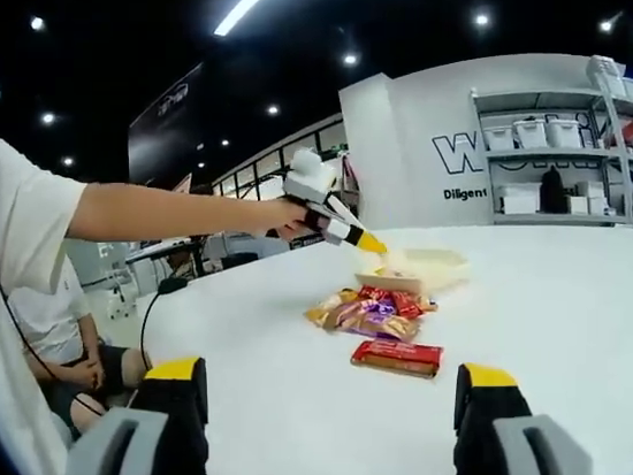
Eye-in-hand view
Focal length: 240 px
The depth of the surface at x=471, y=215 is 224 cm.
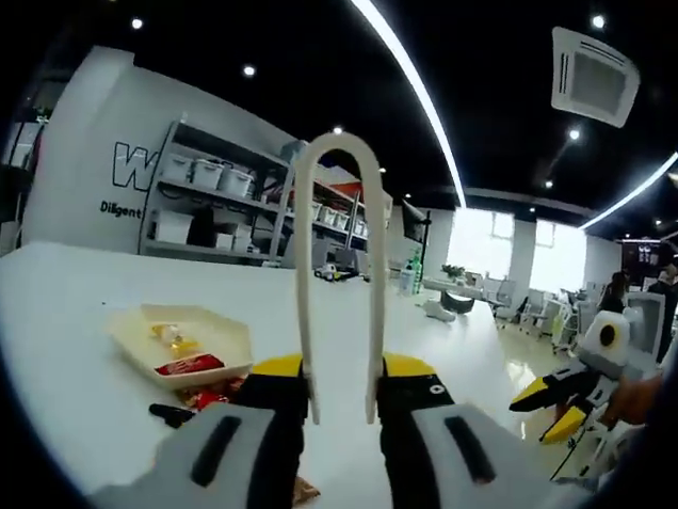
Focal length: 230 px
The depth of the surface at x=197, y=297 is 46 cm.
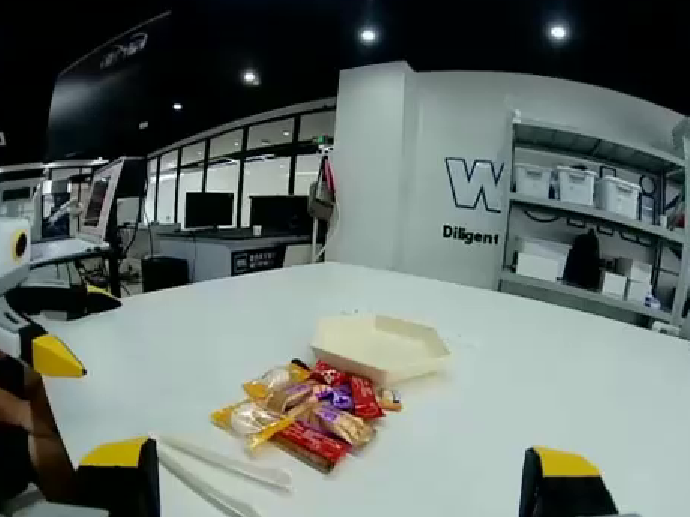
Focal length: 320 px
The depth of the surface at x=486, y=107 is 241 cm.
